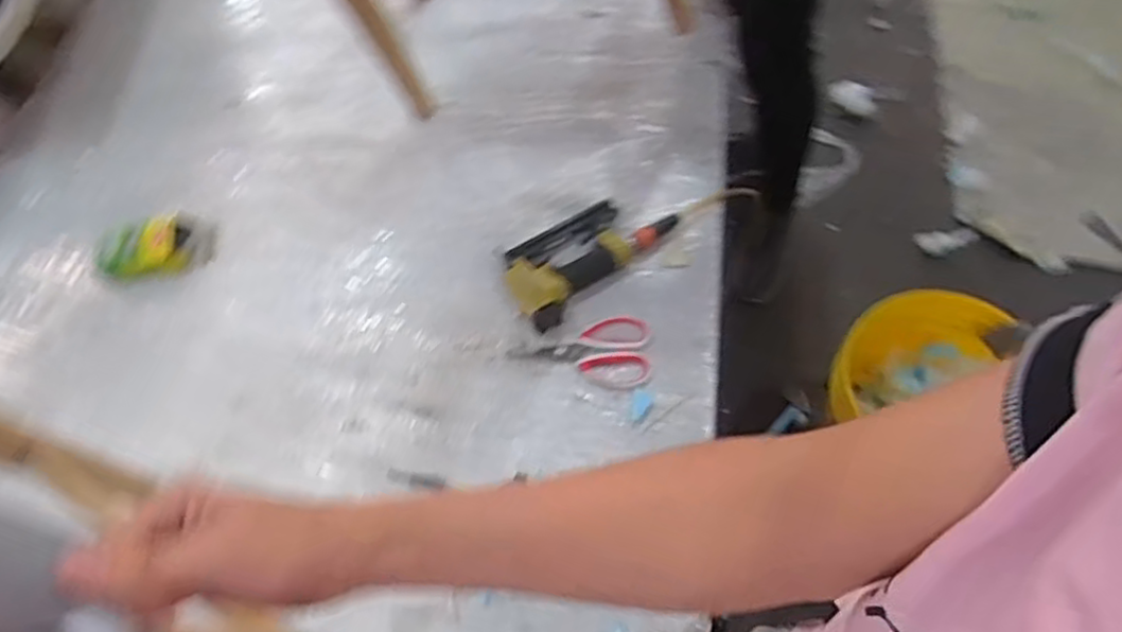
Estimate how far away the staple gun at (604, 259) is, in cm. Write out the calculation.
Edge pixels: (535, 329), (677, 213)
Physical span across the view ≈ 25.1 cm
Span in pixels = √((677 - 535)² + (329 - 213)²) = 183 px
Focal length ≈ 730 px
Distance from the camera = focal length · physical span / span in pixels = 730 · 25.1 / 183 = 100.1 cm
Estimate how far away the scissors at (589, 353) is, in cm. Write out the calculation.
Edge pixels: (508, 356), (647, 357)
Physical span across the view ≈ 18.2 cm
Span in pixels = √((647 - 508)² + (357 - 356)²) = 139 px
Distance from the camera = focal length · physical span / span in pixels = 730 · 18.2 / 139 = 95.6 cm
